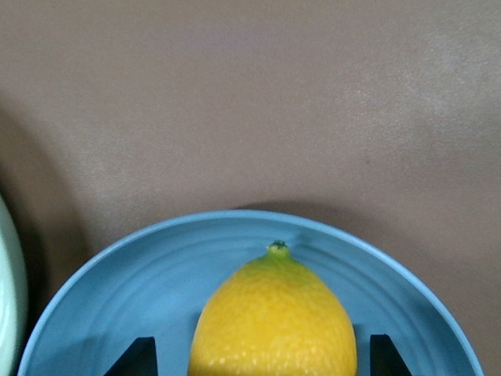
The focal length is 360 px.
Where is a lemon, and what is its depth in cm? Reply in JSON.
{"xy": [272, 366], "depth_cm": 10.6}
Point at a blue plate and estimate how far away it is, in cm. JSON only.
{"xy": [149, 284], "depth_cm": 15.5}
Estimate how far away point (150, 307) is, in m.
0.158
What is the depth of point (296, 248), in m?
0.146
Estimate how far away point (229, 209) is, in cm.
16.3
